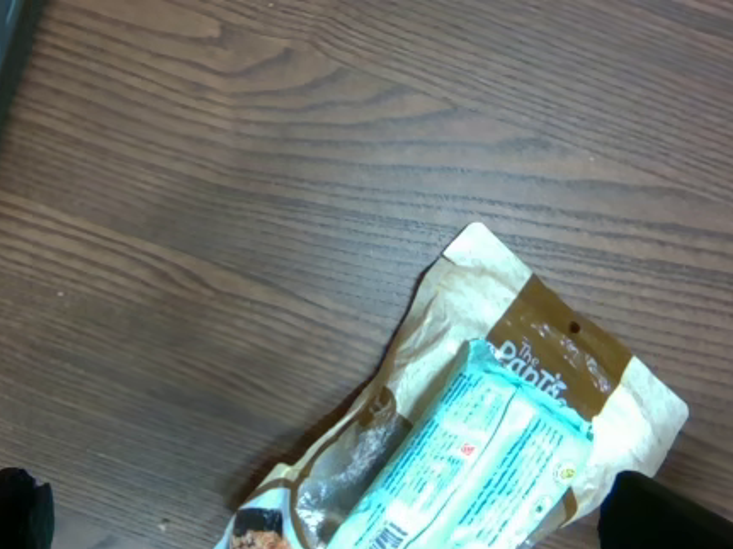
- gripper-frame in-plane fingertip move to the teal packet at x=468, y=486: 7.4 centimeters to the right; 11.2 centimeters down.
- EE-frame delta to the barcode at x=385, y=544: 3.7 centimeters to the right; 13.9 centimeters down; 11.0 centimeters forward.
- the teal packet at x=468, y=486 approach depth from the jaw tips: 11.9 centimeters.
